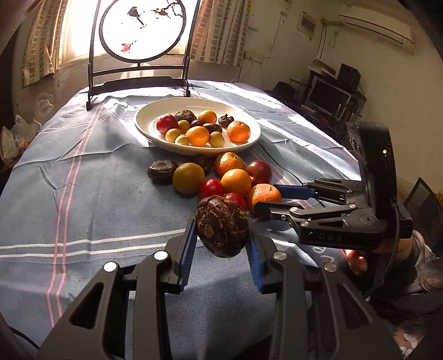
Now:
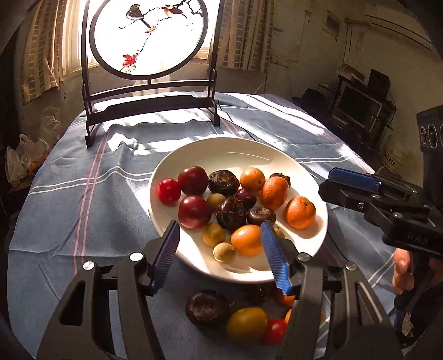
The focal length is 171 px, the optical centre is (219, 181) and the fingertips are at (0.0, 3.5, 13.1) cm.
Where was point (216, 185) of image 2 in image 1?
[181, 117]
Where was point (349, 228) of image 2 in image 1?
[287, 152]
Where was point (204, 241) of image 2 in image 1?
[166, 139]
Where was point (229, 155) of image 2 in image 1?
[192, 107]
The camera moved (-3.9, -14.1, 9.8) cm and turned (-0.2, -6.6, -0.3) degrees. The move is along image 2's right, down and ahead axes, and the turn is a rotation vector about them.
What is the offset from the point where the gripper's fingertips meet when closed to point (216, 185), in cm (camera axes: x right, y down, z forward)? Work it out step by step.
Same point in image 1: (181, 117)
Lens distortion: too large to triangulate
Estimated depth ≈ 23.3 cm
Right of the camera = (x − centre x) × depth / focal length = (216 − 219) × 23.3 / 171 = -0.4 cm
Down from the camera = (y − centre y) × depth / focal length = (185 − 181) × 23.3 / 171 = 0.5 cm
From the fingertips = (right, down, depth) − fingertips = (-0.4, 0.5, 23.3) − (0.0, 3.5, 13.1) = (-0.4, -3.0, 10.2) cm
Would closing now pinch that exact spot? no
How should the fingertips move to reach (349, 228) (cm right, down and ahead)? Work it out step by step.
Same point in image 1: (287, 152)
Lens distortion: too large to triangulate
Estimated depth ≈ 22.1 cm
Right of the camera ≈ 22.2 cm
Down from the camera ≈ 8.0 cm
From the fingertips = (right, down, depth) − fingertips = (22.2, 8.0, 22.1) − (0.0, 3.5, 13.1) = (22.2, 4.5, 9.0) cm
Would closing now pinch that exact spot? no
